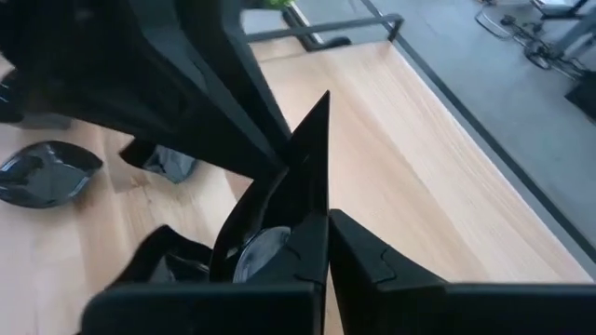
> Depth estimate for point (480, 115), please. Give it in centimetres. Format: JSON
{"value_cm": 209.8}
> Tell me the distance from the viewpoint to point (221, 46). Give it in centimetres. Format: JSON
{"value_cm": 10.8}
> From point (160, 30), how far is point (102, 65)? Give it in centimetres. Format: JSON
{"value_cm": 1.9}
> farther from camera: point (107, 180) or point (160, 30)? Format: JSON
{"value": "point (107, 180)"}
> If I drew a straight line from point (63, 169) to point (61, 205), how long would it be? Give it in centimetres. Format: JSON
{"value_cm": 4.1}
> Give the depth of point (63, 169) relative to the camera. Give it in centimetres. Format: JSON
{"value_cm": 35.0}
